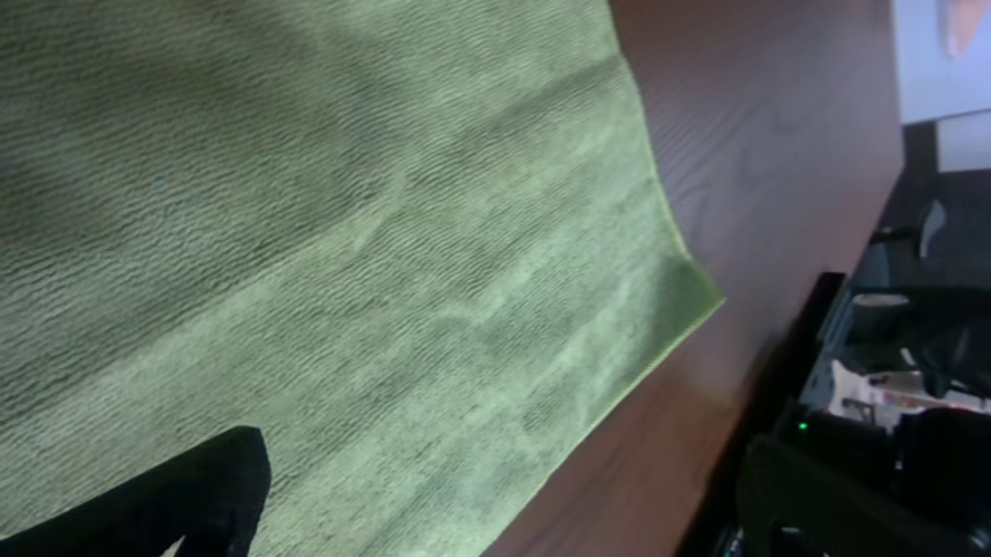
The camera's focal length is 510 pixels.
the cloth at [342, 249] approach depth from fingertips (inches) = 4
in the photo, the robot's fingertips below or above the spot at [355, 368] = below
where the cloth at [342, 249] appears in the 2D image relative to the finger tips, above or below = above
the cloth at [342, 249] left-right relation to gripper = left
